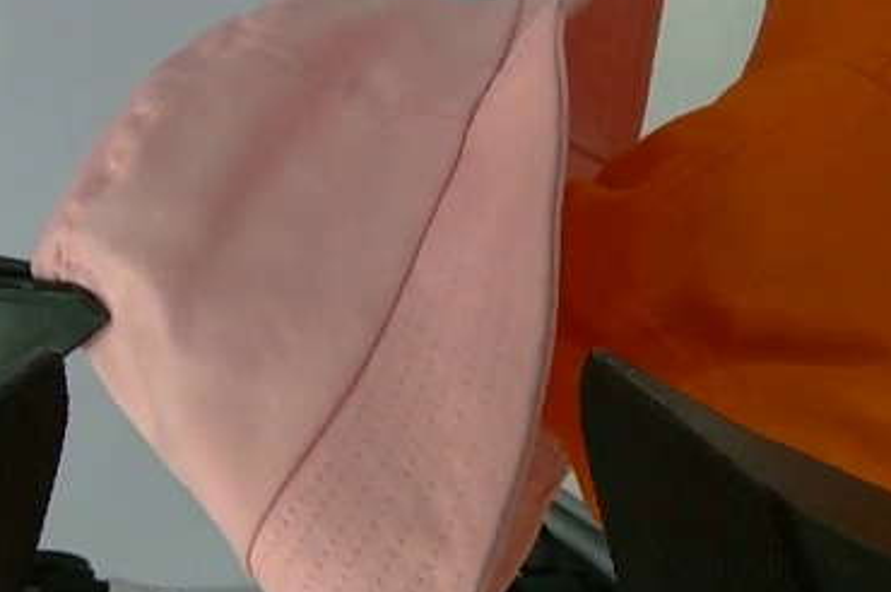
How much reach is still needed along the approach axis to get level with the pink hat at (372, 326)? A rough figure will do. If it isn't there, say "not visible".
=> 45 mm.
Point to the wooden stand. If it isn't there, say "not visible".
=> not visible
